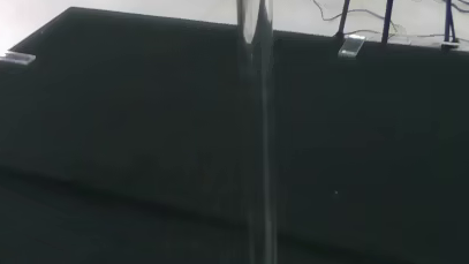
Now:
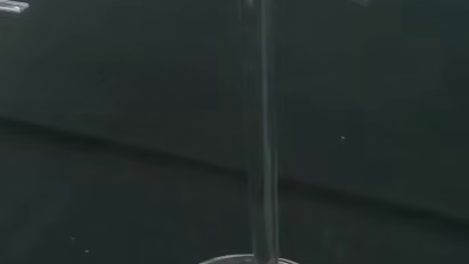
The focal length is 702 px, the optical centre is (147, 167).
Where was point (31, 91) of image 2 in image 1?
[43, 144]
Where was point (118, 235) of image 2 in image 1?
out of view
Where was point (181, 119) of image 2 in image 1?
[186, 172]
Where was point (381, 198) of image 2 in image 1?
[374, 252]
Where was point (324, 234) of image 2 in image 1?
out of view
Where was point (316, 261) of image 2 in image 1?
out of view
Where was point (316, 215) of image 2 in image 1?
out of view
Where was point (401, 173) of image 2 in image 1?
[391, 227]
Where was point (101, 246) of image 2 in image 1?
out of view
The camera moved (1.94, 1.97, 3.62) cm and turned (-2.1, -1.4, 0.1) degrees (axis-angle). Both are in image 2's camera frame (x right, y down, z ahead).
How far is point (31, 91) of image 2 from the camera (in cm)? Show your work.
Match in image 1: (43, 144)
Lens distortion: small
With the camera's turn undone = (43, 144) rotated by (2.1, 1.4, -0.1) degrees = (60, 118)
Parallax in x = 60 − 31 = 29 px
Pixels from centre = 60 − 147 = -87 px
Depth = (focal length × move right − pixels from centre × move ahead) / parallax = (702 × 1.94 − (-87) × 3.62) / 29 = (1361.88 − (-314.94)) / 29 = 1676.82 / 29 = 57.8 cm
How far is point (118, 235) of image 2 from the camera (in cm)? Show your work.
Match in image 1: out of view, so can't triangulate
Depth ≈ 41.9 cm
